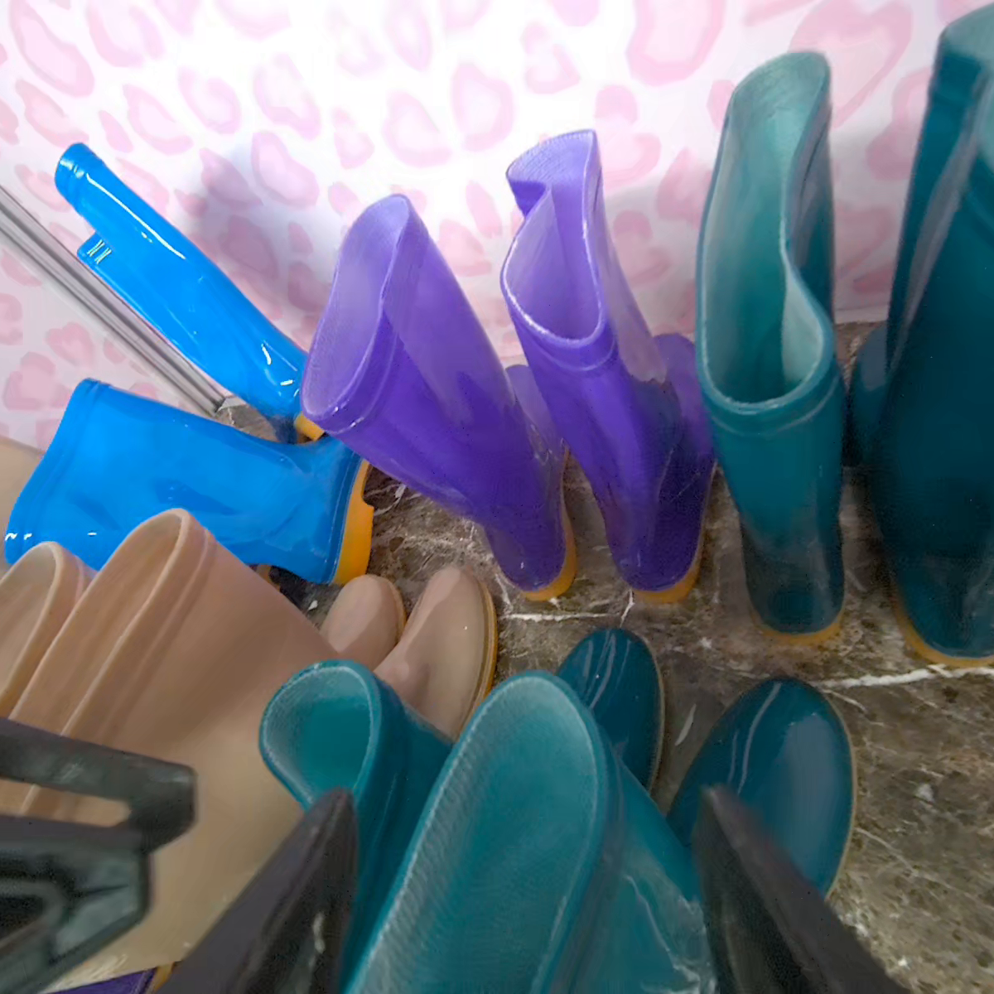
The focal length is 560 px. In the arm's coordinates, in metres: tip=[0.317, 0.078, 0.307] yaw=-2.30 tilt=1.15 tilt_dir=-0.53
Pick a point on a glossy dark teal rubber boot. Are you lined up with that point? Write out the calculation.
Glossy dark teal rubber boot: pixel (766, 250)
Where the gripper would land if lowered vertically: (580, 842)
Offset right in the image ~ 0.076 m
Offset up in the image ~ 0.161 m
Image right, in the arm's axes = (cos(yaw), sin(yaw)) = (cos(-2.30), sin(-2.30)) = (-0.666, -0.746)
Image up, in the arm's axes = (-sin(yaw), cos(yaw)) = (0.746, -0.666)
Move = offset right * image right + offset up * image up = 0.076 * (-0.666, -0.746) + 0.161 * (0.746, -0.666) = (0.069, -0.164) m
New position = tip + move = (0.317, 0.078) + (0.069, -0.164) = (0.386, -0.086) m
Length of the move = sqrt(0.069**2 + (-0.164)**2) = 0.178 m
Lined up (within 0.02 m)? 0.178 >= 0.02, so no
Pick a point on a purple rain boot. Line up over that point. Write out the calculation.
Purple rain boot: pixel (617, 378)
Where the gripper would land if lowered vertically: (580, 842)
Offset right in the image ~ 0.017 m
Offset up in the image ~ 0.156 m
Image right, in the arm's axes = (cos(yaw), sin(yaw)) = (cos(-2.30), sin(-2.30)) = (-0.666, -0.746)
Image up, in the arm's axes = (-sin(yaw), cos(yaw)) = (0.746, -0.666)
Move = offset right * image right + offset up * image up = 0.017 * (-0.666, -0.746) + 0.156 * (0.746, -0.666) = (0.105, -0.117) m
New position = tip + move = (0.317, 0.078) + (0.105, -0.117) = (0.422, -0.039) m
Length of the move = sqrt(0.105**2 + (-0.117)**2) = 0.157 m
Lined up before moving (within 0.02 m)? 0.157 >= 0.02, so no
